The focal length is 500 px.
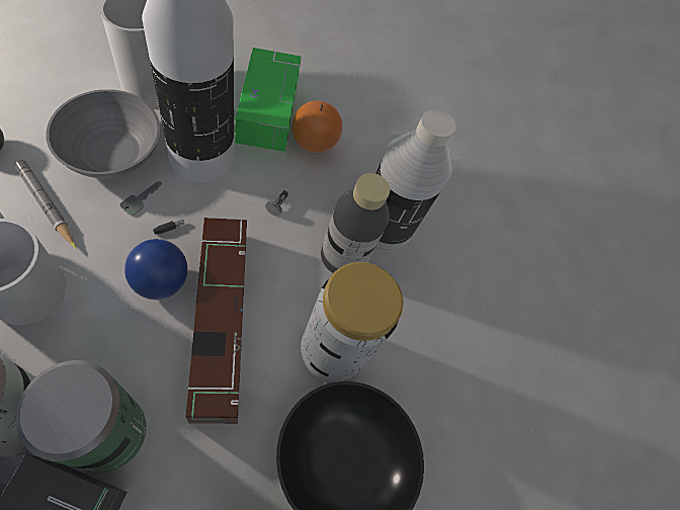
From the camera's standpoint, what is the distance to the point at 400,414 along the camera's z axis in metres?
0.450

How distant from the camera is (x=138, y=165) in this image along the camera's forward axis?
513 millimetres

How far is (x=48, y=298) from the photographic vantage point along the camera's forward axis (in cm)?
44.0

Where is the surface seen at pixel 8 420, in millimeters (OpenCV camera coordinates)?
(-235, 118, 334)

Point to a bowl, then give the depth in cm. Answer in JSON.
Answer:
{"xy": [103, 133], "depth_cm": 55.9}

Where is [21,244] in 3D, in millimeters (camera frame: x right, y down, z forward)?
(-302, -10, 447)

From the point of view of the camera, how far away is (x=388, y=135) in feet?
2.103

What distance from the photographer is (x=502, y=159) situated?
0.657 meters

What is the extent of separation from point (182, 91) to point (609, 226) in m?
0.523

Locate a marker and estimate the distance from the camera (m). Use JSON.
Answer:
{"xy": [44, 200], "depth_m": 0.497}

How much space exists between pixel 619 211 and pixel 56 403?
0.650m

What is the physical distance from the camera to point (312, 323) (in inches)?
16.22

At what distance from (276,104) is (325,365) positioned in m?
0.311

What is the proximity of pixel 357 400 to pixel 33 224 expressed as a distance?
0.378m

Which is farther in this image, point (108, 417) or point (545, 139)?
point (545, 139)

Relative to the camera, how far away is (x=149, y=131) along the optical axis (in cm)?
55.4

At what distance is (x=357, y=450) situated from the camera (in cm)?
45.5
